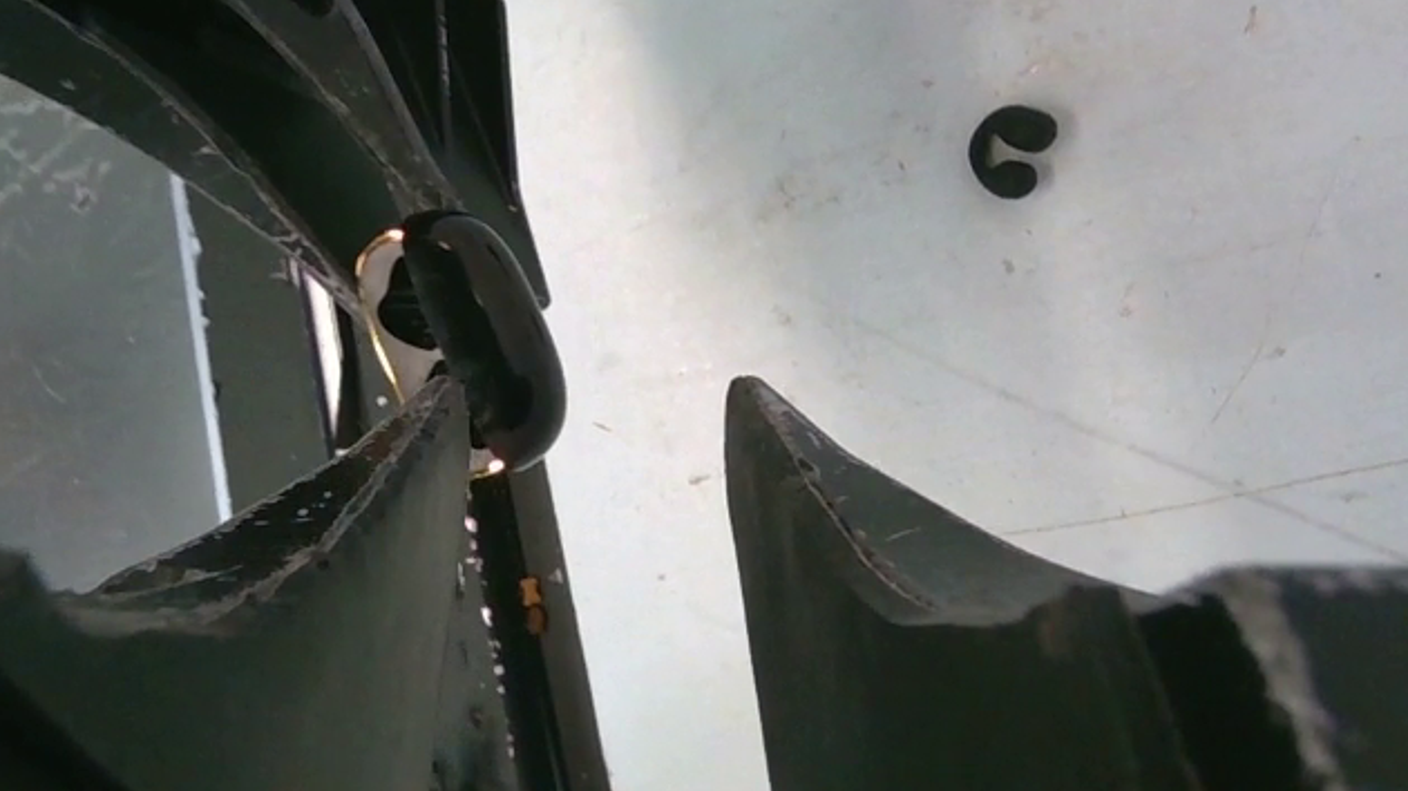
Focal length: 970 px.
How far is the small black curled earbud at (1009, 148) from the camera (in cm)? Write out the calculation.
Real size: about 2.5 cm
Endpoints: (991, 191), (1027, 107)
Apparent size = sqrt((1027 - 991)^2 + (191 - 107)^2) = 91 px
Distance = focal length * real size / apparent size = 970 * 2.5 / 91 = 26.6 cm
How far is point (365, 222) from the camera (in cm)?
20.4
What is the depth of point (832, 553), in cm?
8.2
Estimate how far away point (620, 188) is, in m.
0.340
